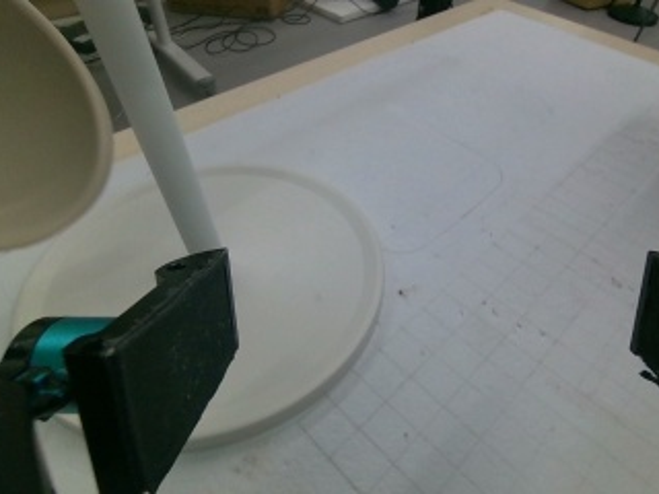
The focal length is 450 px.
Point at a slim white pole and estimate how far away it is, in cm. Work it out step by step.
Location: (126, 66)
Edges: (135, 129), (172, 112)
Size in the image = sqrt((172 - 135)**2 + (129 - 112)**2) = 41 px
Real size ~ 1.7 cm
Depth = focal length * real size / size in the image = 450 * 1.7 / 41 = 18.7 cm
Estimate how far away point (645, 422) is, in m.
0.23
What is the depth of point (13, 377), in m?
0.06
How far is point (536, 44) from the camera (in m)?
0.57
